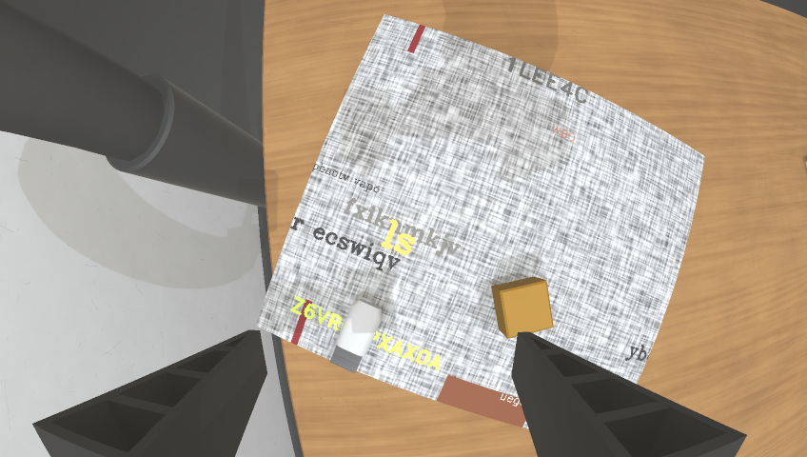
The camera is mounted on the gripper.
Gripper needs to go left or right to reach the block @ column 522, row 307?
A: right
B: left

A

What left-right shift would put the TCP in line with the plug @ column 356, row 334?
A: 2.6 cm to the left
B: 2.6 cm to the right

A

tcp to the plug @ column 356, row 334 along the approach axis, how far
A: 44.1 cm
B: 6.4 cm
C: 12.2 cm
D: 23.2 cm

C

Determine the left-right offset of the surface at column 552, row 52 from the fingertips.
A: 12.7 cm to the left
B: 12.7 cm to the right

B

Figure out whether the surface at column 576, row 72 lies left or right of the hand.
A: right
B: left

A

